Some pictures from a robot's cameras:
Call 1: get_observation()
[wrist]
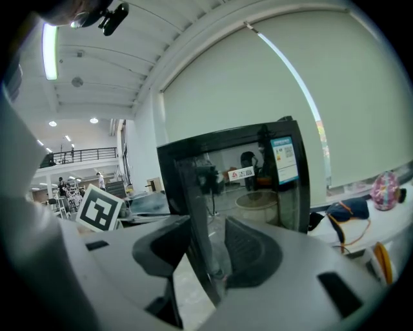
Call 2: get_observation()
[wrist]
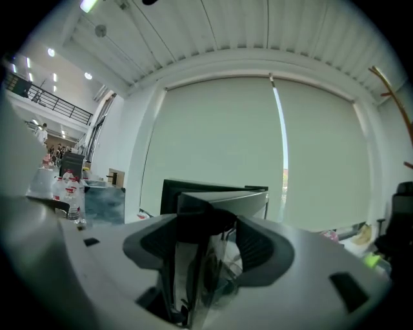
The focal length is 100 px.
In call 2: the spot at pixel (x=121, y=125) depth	141cm
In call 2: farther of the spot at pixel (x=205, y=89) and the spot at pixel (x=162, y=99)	the spot at pixel (x=162, y=99)
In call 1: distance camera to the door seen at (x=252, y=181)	21cm
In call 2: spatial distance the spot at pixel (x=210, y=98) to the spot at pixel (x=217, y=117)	36cm
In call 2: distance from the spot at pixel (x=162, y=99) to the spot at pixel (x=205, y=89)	82cm
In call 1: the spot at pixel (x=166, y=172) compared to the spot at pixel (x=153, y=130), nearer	the spot at pixel (x=166, y=172)
